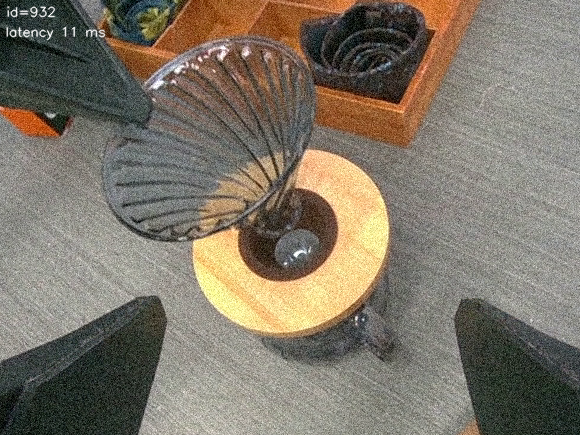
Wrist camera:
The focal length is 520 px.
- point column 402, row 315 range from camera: 37.3 centimetres
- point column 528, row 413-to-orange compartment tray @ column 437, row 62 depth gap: 33.6 centimetres
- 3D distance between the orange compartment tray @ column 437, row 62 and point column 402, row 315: 21.4 centimetres
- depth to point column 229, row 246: 31.4 centimetres
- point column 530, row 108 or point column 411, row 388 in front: Point column 411, row 388
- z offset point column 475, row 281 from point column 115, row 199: 13.2 centimetres
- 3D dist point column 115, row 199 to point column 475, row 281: 25.8 centimetres
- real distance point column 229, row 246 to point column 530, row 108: 28.3 centimetres
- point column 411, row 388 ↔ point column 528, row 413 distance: 26.6 centimetres
